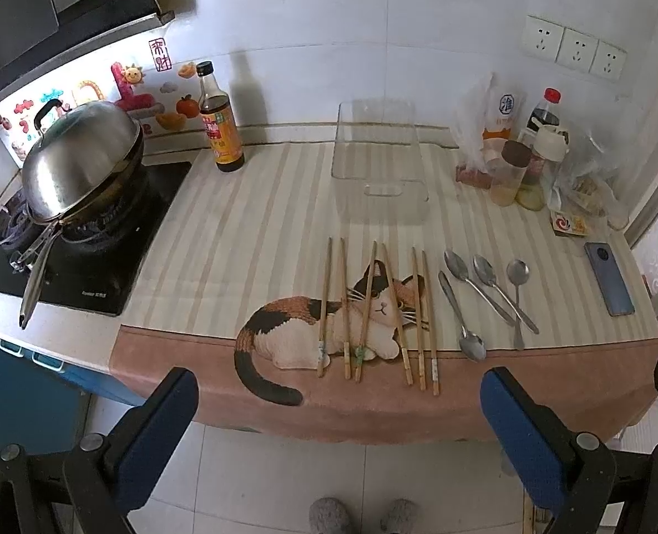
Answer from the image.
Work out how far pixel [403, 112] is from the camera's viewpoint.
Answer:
approx. 26.7 inches
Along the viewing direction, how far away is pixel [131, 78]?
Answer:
approx. 24.4 inches
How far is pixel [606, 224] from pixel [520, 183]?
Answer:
approx. 8.4 inches
